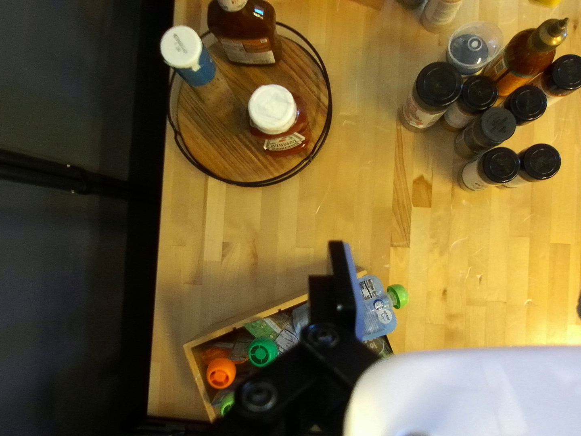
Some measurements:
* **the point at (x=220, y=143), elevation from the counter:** 26 mm.
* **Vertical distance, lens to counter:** 641 mm.
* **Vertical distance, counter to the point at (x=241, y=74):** 27 mm.
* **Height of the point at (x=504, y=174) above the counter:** 109 mm.
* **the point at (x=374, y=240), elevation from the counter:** 0 mm.
